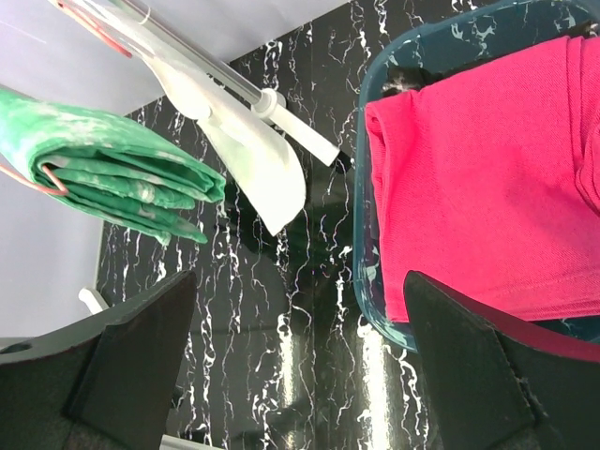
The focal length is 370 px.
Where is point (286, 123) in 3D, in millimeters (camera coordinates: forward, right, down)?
(590, -28, -170)

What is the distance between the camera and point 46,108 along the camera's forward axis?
1.398 ft

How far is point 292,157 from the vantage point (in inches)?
21.74

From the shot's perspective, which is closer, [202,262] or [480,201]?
[480,201]

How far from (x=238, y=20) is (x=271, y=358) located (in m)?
0.572

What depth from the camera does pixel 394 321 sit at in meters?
0.378

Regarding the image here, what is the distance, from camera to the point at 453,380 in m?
0.100

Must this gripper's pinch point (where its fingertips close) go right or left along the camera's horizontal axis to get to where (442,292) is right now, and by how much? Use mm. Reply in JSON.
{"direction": "right", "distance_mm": 44}

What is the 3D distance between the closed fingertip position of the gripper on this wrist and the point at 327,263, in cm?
38.1

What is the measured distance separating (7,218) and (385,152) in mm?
825

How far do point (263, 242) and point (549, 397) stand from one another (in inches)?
21.61

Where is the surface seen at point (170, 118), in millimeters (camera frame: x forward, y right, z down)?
(819, -299, -247)

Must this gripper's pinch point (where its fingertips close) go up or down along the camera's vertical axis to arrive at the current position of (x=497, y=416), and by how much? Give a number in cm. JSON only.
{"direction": "down", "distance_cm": 2.1}

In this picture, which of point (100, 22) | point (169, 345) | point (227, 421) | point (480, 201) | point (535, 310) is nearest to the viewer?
point (169, 345)

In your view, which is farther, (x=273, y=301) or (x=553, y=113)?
(x=273, y=301)

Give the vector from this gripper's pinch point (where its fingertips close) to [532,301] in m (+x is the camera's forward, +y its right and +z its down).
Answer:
(0.144, 0.186, 0.039)

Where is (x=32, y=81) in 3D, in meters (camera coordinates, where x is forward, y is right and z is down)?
(0.787, -0.588, -0.321)

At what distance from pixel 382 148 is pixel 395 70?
0.095m

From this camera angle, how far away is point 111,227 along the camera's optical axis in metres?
0.862

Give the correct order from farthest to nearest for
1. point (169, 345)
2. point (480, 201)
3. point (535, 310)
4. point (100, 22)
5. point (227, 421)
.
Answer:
point (227, 421), point (100, 22), point (480, 201), point (535, 310), point (169, 345)

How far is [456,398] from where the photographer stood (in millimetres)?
98

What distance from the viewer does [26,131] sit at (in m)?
0.373

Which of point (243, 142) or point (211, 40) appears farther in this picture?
point (211, 40)

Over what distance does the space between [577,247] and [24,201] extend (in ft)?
3.287

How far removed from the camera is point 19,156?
353 mm

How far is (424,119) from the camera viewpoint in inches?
15.44

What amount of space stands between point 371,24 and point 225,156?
332 millimetres
